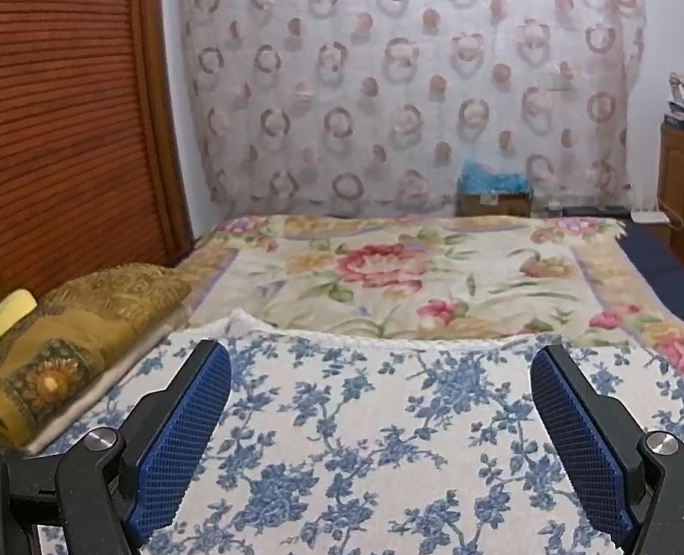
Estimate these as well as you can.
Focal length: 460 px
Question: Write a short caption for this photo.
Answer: A robot gripper's two fingers reach toward a bed spread with floral covers in a bedroom.

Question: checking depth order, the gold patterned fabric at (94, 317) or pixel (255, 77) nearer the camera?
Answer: gold patterned fabric at (94, 317)

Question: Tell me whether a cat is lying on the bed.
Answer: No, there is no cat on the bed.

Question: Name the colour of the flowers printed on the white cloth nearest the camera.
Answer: The flowers on the white cloth are blue.

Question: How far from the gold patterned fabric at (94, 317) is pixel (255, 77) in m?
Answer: 1.89

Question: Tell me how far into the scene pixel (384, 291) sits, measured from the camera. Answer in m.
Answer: 1.14

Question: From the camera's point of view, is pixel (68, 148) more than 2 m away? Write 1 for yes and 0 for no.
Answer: 0

